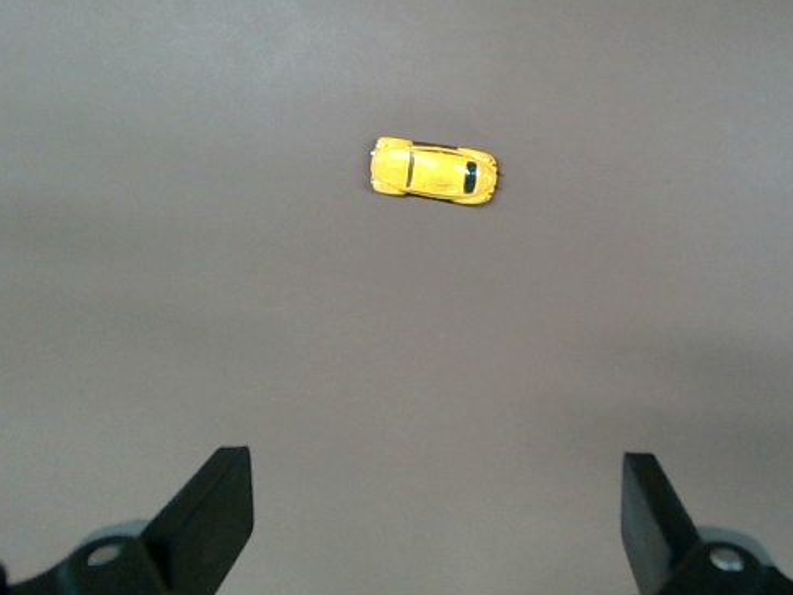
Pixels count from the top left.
Depth of the yellow beetle car @ (456, 175) from the viewer? Round it. Reply in plain English. The distance from the camera to the yellow beetle car @ (456, 175) comes out to 20 inches.
